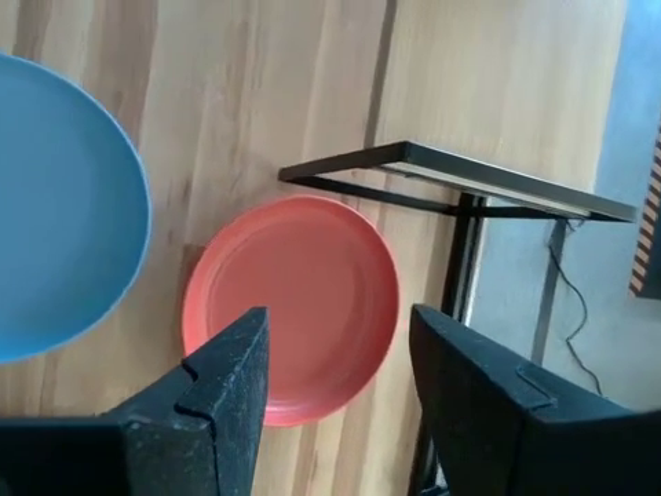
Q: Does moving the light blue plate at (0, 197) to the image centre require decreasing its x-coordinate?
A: no
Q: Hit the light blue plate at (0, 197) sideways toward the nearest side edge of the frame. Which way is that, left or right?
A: left
